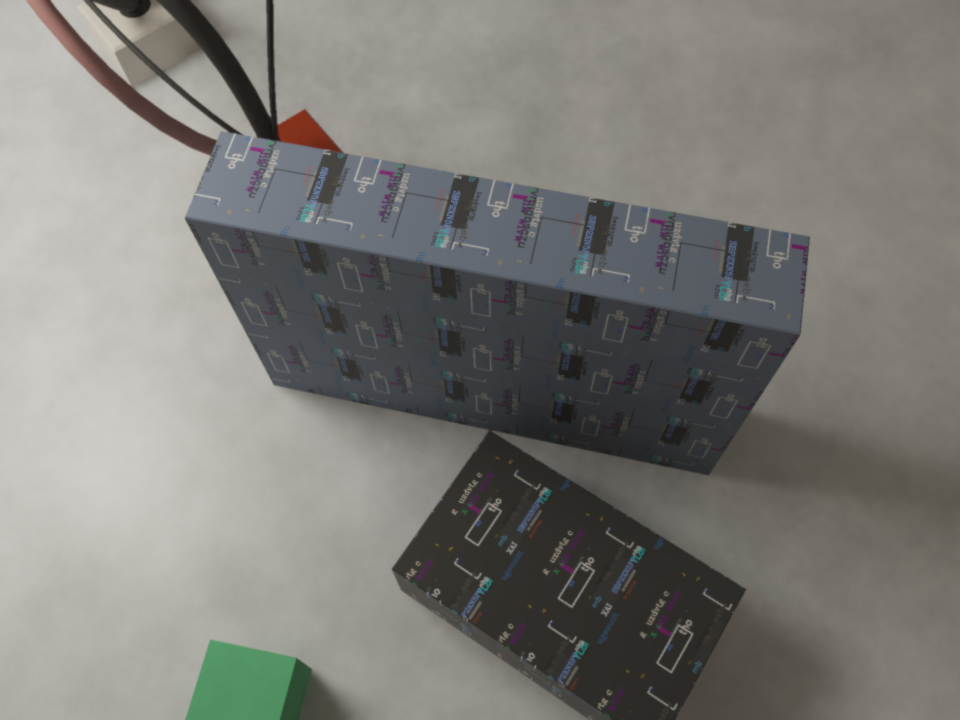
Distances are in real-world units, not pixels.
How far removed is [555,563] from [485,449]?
7.8cm

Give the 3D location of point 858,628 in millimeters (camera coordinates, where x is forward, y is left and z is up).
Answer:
(576, -229, -163)

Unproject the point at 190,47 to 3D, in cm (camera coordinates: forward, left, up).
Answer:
(76.6, 23.3, 25.2)

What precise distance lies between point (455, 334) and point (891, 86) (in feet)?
1.51

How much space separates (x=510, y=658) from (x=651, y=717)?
8.6cm

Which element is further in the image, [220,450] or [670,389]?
[220,450]

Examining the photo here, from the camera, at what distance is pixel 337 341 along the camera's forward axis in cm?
55.6

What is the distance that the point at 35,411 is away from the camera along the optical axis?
644mm

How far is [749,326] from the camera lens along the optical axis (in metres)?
0.43

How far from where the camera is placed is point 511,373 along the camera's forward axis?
541 millimetres

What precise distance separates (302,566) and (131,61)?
42.0cm

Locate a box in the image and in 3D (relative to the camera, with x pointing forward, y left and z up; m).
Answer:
(567, 587), at (0.527, -0.049, -0.126)

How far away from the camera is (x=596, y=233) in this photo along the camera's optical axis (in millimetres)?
454

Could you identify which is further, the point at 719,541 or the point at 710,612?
the point at 719,541

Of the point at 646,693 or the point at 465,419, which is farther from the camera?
the point at 465,419

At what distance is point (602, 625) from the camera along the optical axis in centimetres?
51.8

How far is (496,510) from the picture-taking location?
546 mm

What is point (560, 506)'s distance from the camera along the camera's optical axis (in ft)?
1.79
